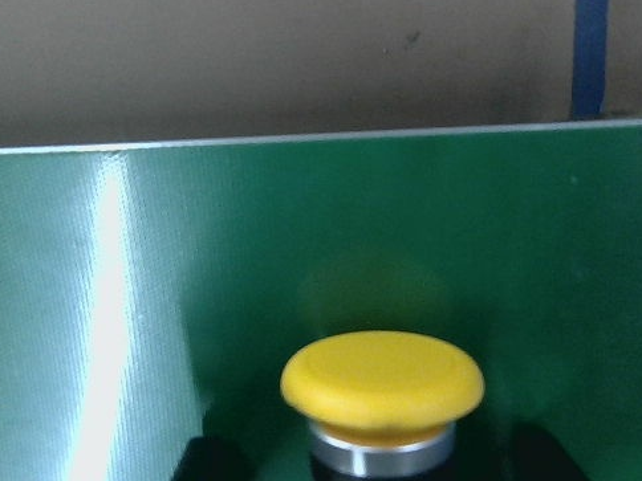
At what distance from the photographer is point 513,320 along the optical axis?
0.137m

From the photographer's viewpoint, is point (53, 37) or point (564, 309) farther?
point (53, 37)

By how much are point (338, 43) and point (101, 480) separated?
0.473ft

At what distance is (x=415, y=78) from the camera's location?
200 millimetres

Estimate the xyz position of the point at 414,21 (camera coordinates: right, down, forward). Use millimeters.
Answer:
(30, -70, 198)

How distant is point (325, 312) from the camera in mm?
138

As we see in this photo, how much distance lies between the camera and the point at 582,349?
0.137 m

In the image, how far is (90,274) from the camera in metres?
0.140

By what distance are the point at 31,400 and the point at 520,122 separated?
16.3cm

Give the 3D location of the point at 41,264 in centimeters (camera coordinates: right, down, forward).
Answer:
(-6.3, 0.5, 14.0)

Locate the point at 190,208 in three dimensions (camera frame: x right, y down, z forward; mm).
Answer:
(-29, -7, 136)

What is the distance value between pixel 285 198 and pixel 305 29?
0.286 feet

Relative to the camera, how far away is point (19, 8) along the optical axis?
0.665 ft

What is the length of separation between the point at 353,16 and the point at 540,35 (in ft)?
0.196

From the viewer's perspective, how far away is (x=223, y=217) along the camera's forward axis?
0.137 metres

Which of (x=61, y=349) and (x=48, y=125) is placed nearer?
(x=61, y=349)

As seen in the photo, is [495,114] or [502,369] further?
[495,114]

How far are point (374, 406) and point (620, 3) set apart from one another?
0.159 meters

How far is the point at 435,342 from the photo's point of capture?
5.04 inches

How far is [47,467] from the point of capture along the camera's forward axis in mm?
146

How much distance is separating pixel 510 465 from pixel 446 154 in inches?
2.86
